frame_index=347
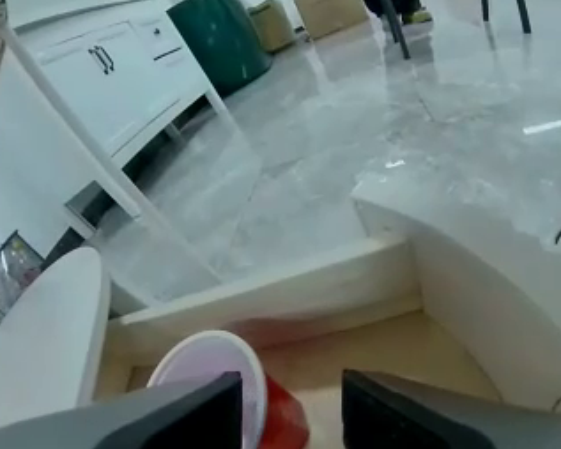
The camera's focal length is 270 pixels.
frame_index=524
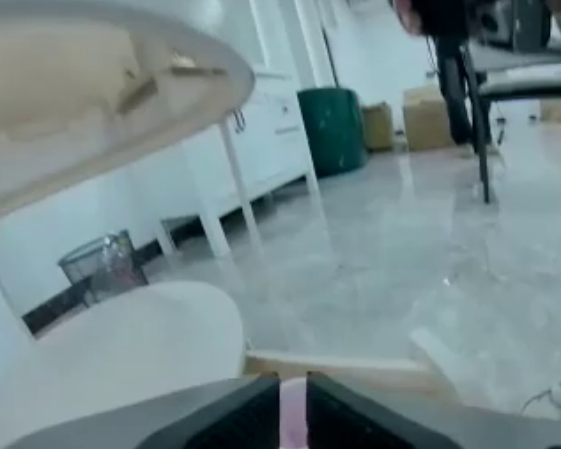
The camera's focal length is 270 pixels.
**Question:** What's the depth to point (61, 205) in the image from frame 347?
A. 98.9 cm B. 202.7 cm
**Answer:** A

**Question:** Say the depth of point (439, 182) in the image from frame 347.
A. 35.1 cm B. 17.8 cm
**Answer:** A

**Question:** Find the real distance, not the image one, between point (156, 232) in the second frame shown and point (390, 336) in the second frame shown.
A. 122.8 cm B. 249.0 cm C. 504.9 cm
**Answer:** A

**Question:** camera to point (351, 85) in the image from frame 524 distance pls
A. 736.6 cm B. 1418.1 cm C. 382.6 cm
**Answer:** C

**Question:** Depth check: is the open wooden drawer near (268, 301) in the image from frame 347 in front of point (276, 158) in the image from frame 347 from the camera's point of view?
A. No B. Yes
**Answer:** B

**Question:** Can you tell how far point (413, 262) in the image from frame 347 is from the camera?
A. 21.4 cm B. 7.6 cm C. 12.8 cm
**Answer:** C

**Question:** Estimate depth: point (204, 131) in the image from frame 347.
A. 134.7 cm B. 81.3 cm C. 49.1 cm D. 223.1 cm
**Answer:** A

